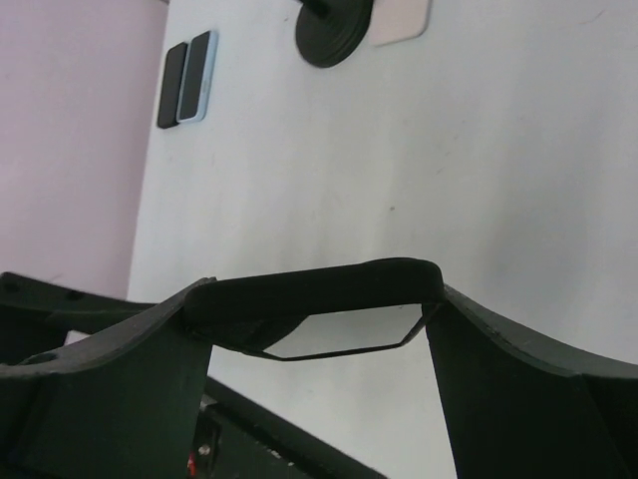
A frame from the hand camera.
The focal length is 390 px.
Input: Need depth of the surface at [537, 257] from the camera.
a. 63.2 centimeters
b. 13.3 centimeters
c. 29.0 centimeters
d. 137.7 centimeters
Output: c
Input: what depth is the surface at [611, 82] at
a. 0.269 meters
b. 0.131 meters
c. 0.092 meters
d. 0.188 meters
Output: a
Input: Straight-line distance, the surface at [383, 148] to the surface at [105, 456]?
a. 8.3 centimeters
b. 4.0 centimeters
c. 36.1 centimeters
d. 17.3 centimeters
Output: c
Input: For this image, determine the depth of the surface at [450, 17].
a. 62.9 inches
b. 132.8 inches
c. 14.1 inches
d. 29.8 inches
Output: c
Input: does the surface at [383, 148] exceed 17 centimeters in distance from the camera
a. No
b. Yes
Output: b
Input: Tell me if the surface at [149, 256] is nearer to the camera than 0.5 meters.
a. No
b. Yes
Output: a
